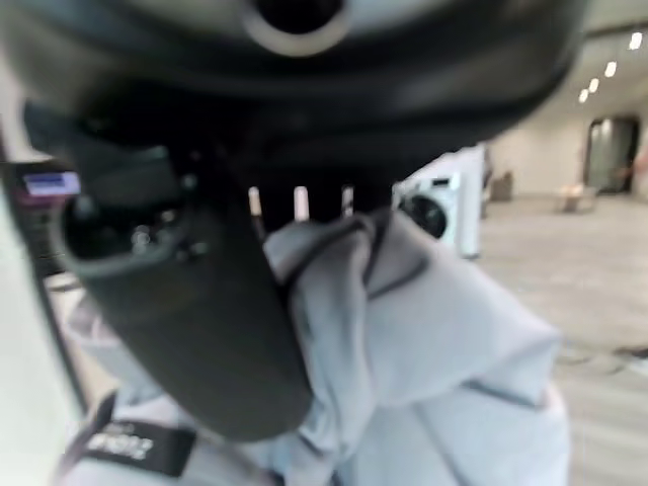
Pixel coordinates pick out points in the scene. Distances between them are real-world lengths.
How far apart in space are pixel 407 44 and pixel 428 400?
0.307 feet

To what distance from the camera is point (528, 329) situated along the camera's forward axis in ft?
0.31

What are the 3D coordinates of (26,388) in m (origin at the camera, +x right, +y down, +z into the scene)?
(-0.203, 0.093, 0.207)

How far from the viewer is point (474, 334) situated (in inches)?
3.54

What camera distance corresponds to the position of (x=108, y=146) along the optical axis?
0.06 meters

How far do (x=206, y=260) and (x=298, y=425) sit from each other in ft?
0.21

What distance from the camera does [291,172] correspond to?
0.240 ft

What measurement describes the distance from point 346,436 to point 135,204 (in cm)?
9.4

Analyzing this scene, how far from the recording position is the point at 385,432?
0.371 ft

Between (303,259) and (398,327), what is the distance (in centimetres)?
3.4

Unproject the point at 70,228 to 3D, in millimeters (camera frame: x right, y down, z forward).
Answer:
(-50, -5, 61)

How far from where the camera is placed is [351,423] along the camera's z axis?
99mm

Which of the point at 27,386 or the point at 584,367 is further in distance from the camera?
the point at 584,367

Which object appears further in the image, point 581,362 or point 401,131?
point 581,362

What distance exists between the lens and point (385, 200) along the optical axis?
10.1cm

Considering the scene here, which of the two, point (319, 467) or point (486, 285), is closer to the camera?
point (486, 285)

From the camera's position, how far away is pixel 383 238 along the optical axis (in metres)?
0.10
